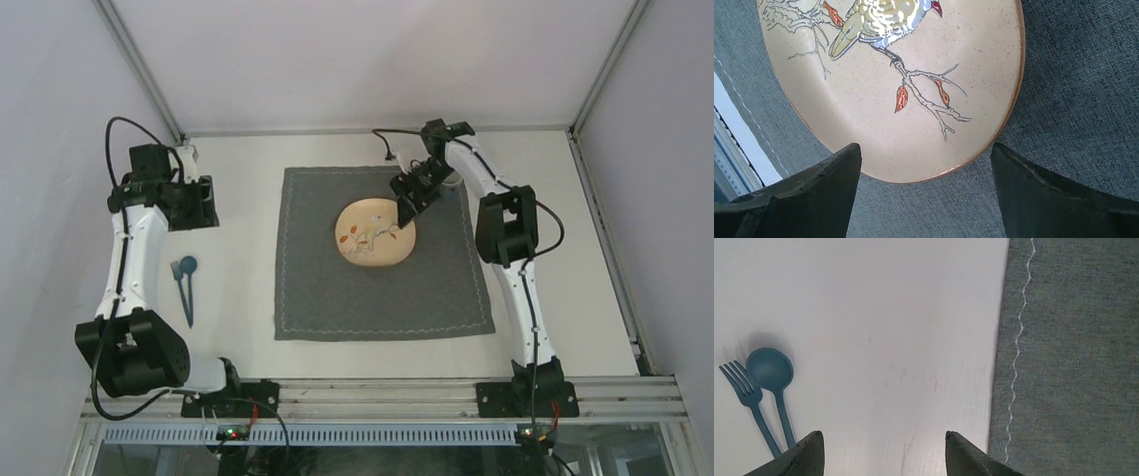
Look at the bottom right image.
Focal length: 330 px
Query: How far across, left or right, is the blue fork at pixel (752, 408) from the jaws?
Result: 13.0 centimetres left
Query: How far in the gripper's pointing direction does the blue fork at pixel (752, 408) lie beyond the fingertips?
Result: about 11.9 centimetres
